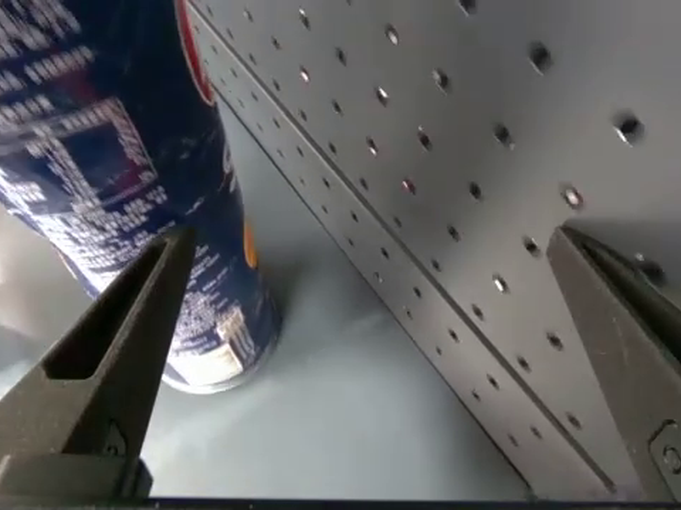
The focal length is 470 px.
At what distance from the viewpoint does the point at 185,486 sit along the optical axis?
224 millimetres

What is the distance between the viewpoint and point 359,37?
17.0 cm

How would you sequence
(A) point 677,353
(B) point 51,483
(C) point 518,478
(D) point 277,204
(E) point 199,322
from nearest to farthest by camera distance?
(B) point 51,483, (A) point 677,353, (E) point 199,322, (C) point 518,478, (D) point 277,204

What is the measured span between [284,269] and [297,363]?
5.7cm

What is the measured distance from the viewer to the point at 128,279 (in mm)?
98

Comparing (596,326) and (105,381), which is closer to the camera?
(105,381)

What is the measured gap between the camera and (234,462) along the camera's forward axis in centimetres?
23.0

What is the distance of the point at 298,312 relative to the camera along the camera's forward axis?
267 mm

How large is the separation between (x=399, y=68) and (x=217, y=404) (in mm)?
185

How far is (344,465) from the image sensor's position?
0.756ft

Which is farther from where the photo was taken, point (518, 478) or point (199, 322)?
point (518, 478)

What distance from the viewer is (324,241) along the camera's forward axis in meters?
0.289

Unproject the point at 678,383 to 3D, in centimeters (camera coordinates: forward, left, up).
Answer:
(7.4, -5.4, -2.1)

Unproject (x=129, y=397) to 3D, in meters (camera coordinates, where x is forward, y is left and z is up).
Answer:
(0.085, 0.038, -0.026)

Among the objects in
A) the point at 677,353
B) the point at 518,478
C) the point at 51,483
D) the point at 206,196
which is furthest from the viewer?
the point at 518,478

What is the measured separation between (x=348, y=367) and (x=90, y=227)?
163 mm

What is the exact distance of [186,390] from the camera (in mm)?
243

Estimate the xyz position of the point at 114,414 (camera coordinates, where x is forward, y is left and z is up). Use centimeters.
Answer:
(7.8, 3.8, -2.7)

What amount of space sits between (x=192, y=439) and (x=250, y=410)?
0.031 meters

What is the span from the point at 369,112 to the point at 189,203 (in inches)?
3.45

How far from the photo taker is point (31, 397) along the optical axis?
0.071 metres
